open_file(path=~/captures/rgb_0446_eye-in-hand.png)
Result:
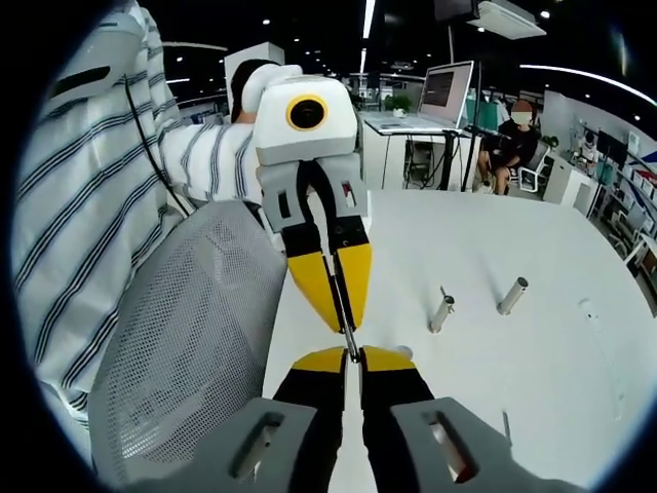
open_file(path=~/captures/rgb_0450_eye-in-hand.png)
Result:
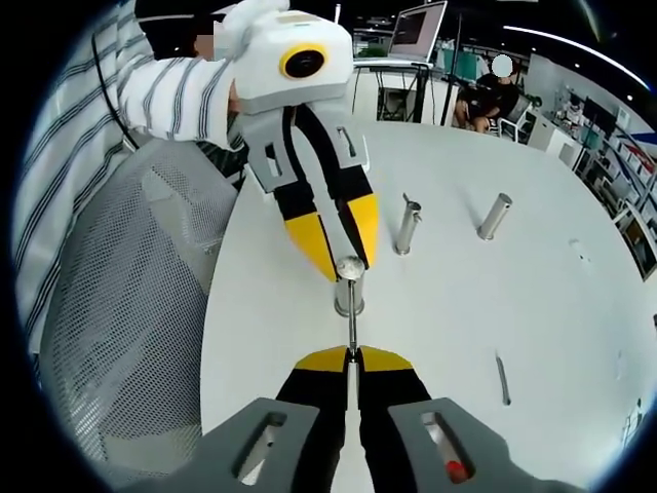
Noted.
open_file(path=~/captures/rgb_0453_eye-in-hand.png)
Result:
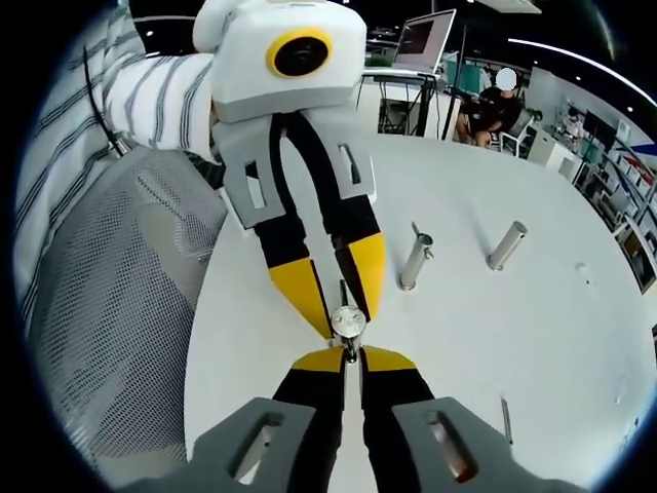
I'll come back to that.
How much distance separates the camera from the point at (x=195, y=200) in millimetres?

236 mm

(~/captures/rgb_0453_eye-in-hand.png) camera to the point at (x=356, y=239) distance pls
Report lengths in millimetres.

111 mm

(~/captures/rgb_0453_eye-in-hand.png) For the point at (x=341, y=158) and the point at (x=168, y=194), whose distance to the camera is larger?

the point at (x=168, y=194)

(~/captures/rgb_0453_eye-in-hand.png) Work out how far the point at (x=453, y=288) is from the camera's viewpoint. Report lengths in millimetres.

202 mm

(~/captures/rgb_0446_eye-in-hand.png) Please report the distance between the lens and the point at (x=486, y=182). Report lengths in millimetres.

1805 mm

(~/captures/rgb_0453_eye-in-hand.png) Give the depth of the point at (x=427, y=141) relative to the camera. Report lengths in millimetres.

474 mm

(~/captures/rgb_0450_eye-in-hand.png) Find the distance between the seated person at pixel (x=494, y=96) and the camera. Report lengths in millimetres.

1366 mm

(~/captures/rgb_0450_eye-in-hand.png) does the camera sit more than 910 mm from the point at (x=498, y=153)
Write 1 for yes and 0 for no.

0

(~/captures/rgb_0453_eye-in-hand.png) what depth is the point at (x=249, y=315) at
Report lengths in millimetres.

180 mm

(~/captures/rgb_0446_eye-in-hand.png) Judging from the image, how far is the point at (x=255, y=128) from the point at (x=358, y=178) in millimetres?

85 mm

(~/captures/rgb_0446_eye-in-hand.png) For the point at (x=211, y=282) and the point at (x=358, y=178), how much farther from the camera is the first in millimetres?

88 mm

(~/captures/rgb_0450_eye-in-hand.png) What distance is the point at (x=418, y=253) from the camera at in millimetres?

230 mm

